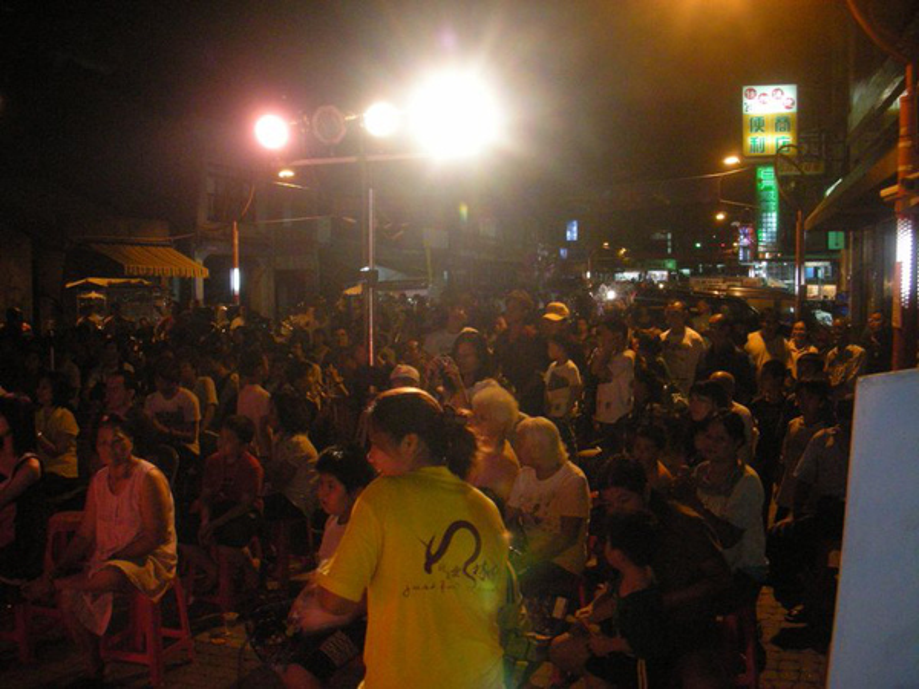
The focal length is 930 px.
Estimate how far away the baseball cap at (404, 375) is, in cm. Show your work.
Edge pixels: (389, 376), (420, 376)
Real span ≈ 19.6 cm
Apparent span = 420 - 389 = 31 px
Distance from the camera = focal length · real span / apparent span = 930 · 19.6 / 31 = 588.0 cm
